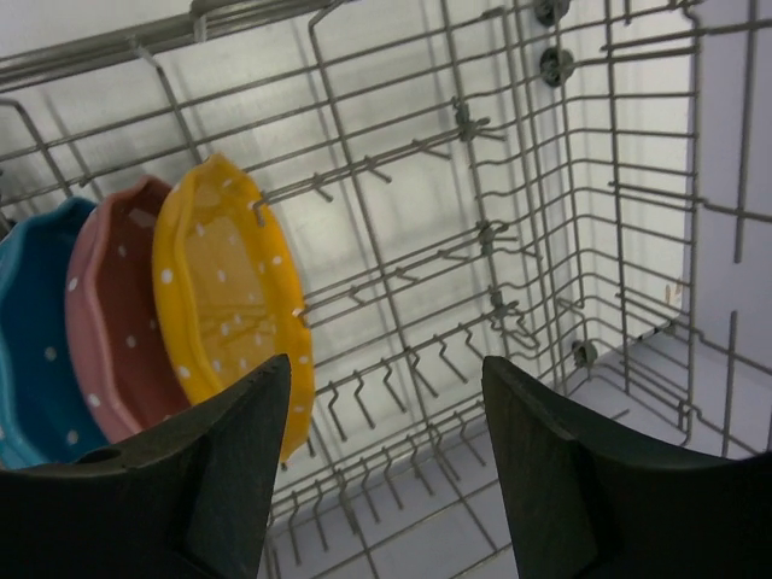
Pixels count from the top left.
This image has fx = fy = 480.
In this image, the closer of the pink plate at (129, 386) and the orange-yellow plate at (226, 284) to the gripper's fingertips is the pink plate.
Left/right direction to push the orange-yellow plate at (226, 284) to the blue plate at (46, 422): left.
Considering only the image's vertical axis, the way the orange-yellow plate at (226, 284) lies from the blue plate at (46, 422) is up.
